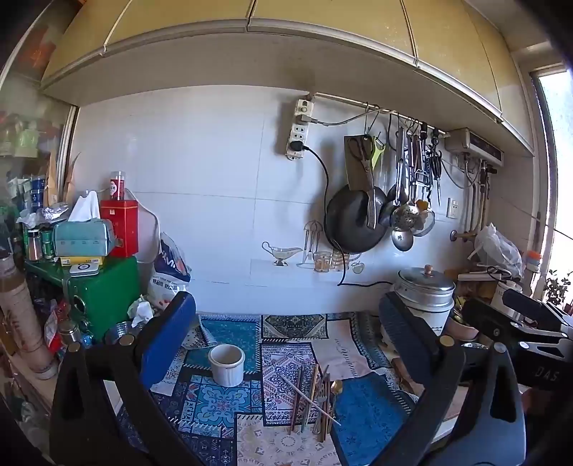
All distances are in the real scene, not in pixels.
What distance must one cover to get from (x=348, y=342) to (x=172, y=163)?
2.847 feet

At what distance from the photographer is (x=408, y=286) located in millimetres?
608

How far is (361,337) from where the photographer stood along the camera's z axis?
0.71 meters

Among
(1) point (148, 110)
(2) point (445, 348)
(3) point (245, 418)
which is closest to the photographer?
(2) point (445, 348)

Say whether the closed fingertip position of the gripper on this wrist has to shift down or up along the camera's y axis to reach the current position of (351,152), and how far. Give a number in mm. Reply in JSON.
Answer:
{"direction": "up", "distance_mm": 272}

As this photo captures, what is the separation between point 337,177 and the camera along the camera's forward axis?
2.282 feet

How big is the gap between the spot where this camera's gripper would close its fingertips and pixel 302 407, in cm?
48.5

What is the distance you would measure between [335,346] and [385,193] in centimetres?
56.1

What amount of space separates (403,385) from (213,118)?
3.324 ft

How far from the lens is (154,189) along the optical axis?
0.64m

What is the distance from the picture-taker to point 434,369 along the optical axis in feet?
0.19

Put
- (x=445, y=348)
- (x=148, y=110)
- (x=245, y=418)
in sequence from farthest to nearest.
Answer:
(x=148, y=110) > (x=245, y=418) > (x=445, y=348)

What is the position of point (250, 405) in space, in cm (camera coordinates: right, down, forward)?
(-8.8, 41.8, 40.1)

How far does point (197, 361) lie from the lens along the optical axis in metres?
0.52

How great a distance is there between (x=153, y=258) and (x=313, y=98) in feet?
2.51

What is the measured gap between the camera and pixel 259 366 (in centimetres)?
54.8

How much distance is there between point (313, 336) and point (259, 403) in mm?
361

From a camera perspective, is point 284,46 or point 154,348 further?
point 284,46

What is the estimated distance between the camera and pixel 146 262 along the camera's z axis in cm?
67.0

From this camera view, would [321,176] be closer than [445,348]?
No

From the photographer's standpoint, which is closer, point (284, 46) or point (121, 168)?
point (284, 46)

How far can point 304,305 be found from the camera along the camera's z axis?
2.503 ft

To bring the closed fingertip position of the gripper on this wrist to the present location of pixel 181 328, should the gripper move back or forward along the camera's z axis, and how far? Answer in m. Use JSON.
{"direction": "back", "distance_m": 0.033}

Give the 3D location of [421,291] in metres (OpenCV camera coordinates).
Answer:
(0.417, 0.188, 0.573)

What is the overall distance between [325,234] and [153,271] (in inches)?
22.48

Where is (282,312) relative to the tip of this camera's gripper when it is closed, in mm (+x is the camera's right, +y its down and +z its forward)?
(-18, 261, 628)

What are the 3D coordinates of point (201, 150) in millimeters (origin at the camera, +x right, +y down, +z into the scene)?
(-274, -260, 636)
